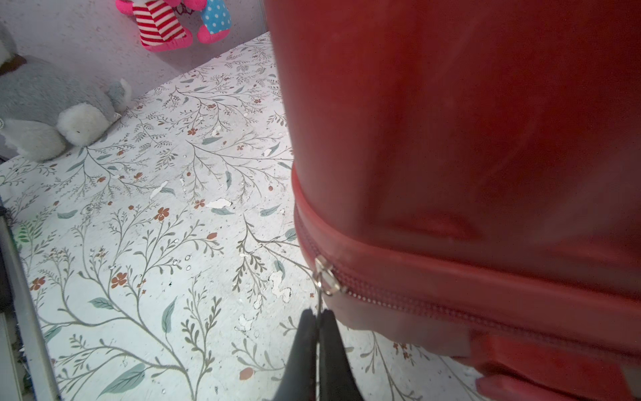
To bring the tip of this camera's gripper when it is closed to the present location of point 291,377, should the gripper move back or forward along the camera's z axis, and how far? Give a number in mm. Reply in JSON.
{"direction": "back", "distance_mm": 33}

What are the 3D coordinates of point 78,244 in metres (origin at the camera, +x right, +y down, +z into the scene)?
(-0.285, 0.052, 0.266)

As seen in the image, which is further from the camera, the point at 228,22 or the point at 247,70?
the point at 228,22

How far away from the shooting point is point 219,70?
0.536m

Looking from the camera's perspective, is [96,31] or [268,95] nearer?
[268,95]

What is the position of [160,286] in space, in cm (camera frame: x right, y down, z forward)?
(-15.7, 8.4, 22.4)

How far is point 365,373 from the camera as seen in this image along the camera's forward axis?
0.166m

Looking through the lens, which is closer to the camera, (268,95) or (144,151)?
(144,151)

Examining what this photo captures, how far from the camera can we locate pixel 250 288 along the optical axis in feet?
0.697

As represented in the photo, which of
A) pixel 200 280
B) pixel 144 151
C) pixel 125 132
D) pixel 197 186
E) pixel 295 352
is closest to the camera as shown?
pixel 295 352

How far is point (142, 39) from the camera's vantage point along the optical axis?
49.9cm

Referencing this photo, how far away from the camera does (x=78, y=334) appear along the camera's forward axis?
204 millimetres

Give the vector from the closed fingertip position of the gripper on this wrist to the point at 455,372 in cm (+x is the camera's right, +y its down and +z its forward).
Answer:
(9.9, 6.7, 6.6)

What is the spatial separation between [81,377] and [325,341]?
0.242m

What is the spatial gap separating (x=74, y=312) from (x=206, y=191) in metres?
0.163

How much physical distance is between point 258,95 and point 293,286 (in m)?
0.366

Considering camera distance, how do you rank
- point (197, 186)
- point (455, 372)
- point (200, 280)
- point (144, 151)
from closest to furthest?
point (455, 372) < point (200, 280) < point (197, 186) < point (144, 151)

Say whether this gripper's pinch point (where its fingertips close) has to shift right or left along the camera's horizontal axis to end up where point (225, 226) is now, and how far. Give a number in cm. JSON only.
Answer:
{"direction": "left", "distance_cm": 10.7}

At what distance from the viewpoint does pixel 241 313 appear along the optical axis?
0.200 metres

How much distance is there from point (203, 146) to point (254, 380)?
308 millimetres

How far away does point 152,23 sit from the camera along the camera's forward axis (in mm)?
474

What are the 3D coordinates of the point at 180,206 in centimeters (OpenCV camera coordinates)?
(-17.4, 1.1, 28.5)

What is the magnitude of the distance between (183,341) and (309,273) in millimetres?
119

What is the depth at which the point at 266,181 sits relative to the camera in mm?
297

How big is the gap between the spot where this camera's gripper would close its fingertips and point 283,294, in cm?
12.0

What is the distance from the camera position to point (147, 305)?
0.214m

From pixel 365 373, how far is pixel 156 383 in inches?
6.39
